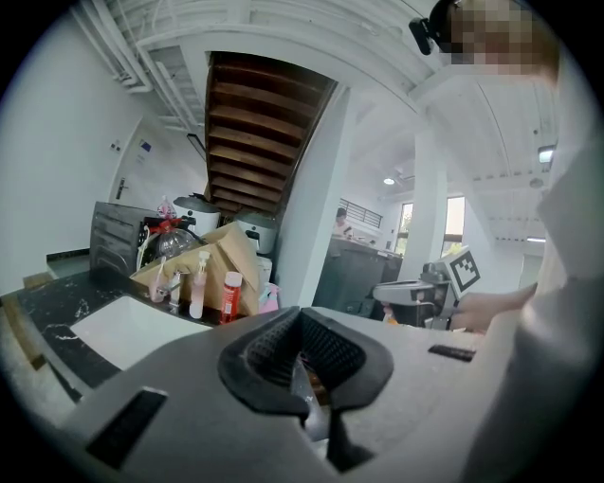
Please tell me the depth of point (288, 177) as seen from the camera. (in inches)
79.8in
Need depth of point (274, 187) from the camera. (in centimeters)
216.8cm
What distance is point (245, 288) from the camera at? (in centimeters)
58.5cm
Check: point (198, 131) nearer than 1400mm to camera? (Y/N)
N
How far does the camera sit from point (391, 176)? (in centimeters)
202.6cm
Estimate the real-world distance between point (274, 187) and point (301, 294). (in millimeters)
1819mm
